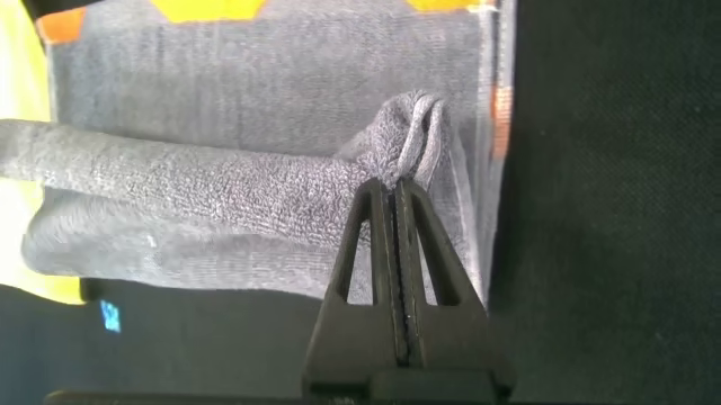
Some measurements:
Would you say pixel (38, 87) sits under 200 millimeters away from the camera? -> No
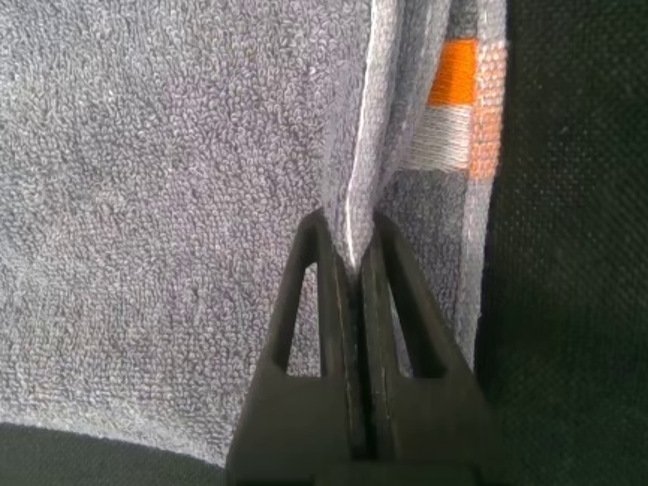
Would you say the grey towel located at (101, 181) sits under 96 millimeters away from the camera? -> No
